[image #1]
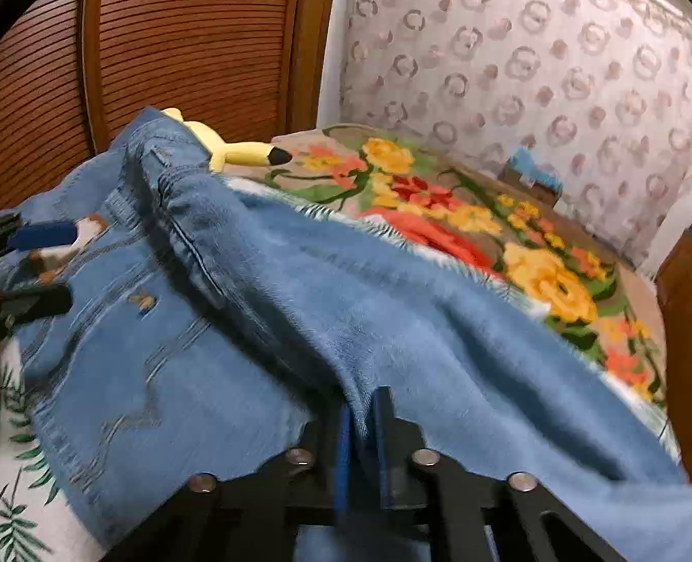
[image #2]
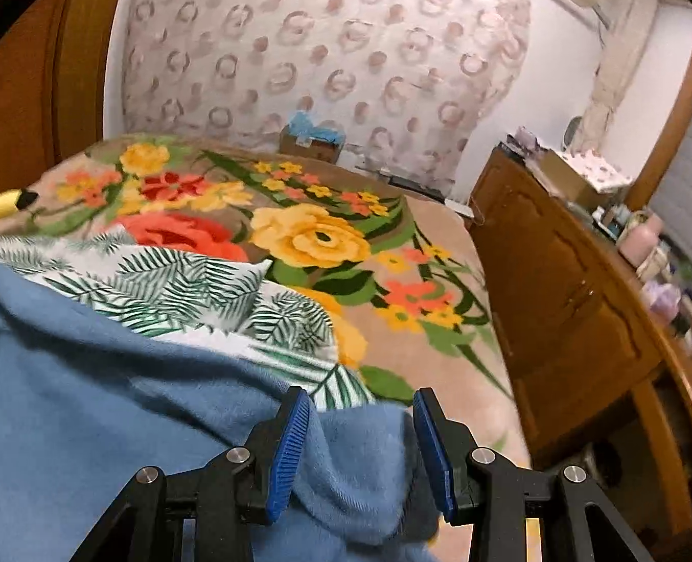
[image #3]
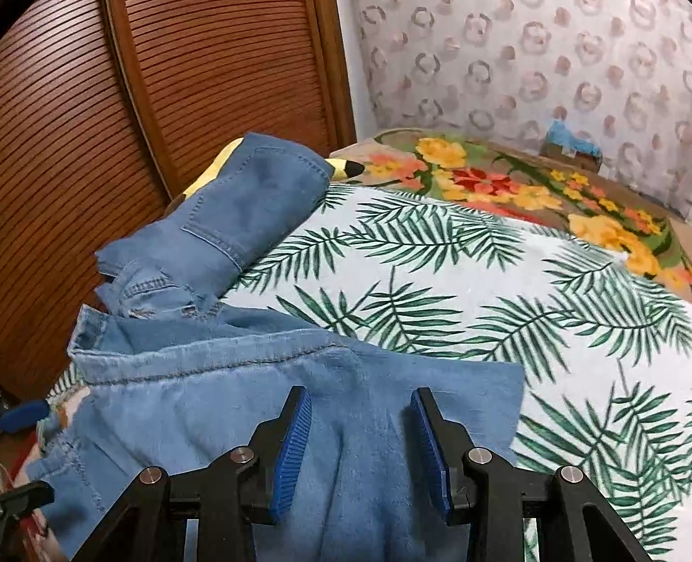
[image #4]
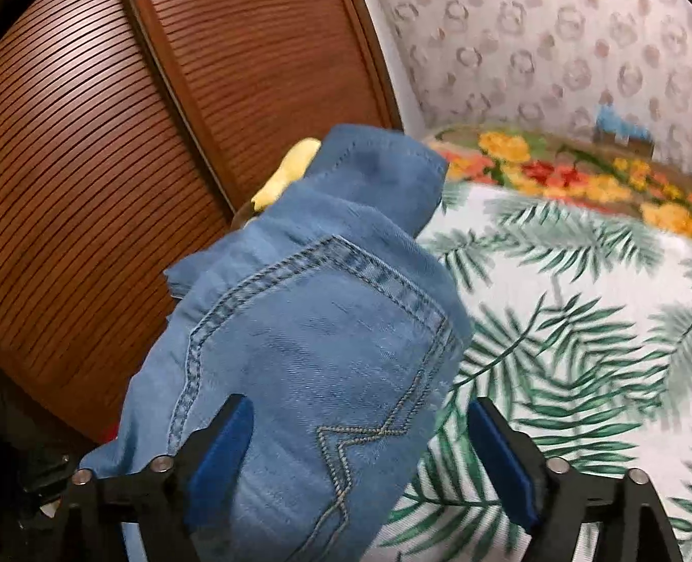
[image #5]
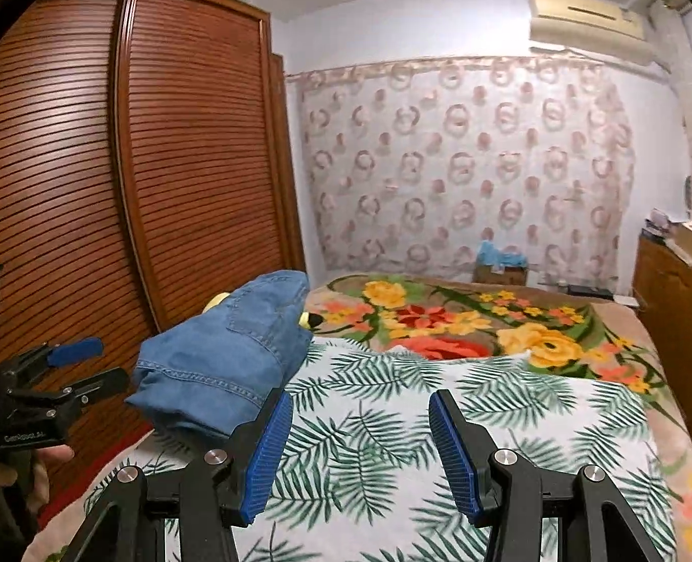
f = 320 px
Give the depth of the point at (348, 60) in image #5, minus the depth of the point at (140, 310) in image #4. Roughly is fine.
1282 millimetres
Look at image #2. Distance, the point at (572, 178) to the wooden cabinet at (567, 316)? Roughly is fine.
about 658 millimetres
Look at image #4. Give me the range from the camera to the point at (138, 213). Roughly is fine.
about 509 millimetres
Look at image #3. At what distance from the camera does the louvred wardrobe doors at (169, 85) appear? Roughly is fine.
about 560 millimetres
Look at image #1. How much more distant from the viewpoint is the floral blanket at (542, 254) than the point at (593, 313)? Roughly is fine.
about 142 millimetres
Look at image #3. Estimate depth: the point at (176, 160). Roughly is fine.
about 652 millimetres
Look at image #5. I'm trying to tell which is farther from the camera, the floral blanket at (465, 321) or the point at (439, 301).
the point at (439, 301)
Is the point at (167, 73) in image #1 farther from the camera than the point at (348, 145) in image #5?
no
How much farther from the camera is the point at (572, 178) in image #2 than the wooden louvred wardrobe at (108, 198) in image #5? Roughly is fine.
564 millimetres
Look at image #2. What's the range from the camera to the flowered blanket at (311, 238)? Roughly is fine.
about 780 millimetres
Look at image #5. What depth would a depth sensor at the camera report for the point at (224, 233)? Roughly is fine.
about 986 millimetres
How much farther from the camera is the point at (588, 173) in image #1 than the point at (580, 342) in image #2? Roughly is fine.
443 millimetres
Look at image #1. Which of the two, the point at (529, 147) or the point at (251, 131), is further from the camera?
the point at (529, 147)
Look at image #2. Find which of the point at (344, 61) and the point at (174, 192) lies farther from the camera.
the point at (344, 61)
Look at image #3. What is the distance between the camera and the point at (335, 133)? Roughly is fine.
about 1150 millimetres
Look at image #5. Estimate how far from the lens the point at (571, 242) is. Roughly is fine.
about 1640 millimetres
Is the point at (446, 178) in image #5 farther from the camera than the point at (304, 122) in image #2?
yes
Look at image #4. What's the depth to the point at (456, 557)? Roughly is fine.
about 109 millimetres
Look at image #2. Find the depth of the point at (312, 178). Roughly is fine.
about 1087 millimetres
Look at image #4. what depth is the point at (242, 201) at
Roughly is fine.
about 695 millimetres
